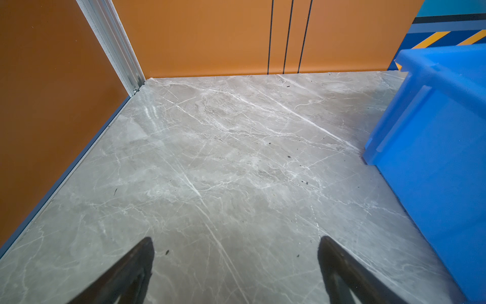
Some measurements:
> What's the z-distance of the bin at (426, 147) from the camera? [metres] Roughly is fine.
0.14 m or so.
> Does the bin appear on the right-hand side relative to the gripper?
yes
> Given the wrist camera frame, should the end effector be moved up or down to point directly at the bin?
That's a move up.
